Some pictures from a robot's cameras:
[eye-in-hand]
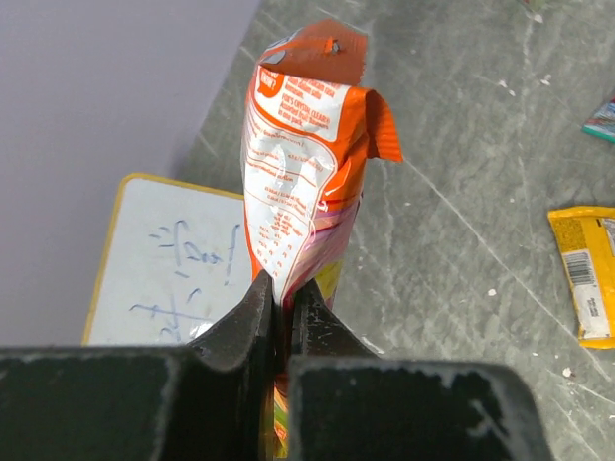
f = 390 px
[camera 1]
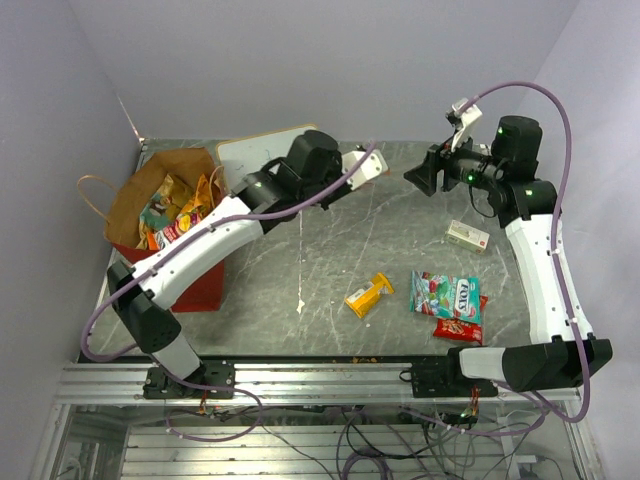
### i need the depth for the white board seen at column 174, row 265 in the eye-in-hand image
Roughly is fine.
Looks like 47 centimetres.

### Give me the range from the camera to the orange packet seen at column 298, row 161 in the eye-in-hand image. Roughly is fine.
The camera is 10 centimetres from the orange packet seen at column 298, row 161 in the eye-in-hand image.

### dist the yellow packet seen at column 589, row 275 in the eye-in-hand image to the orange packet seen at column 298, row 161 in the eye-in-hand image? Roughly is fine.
Somewhere around 36 centimetres.

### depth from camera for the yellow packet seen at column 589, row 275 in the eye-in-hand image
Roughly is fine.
The depth is 35 centimetres.

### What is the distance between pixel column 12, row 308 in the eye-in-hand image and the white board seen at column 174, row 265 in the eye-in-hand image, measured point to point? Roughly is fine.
Estimated: 25 centimetres.

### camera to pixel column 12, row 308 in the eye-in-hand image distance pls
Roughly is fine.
Approximately 52 centimetres.

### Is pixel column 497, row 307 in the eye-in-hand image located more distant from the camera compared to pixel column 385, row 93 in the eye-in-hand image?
No.

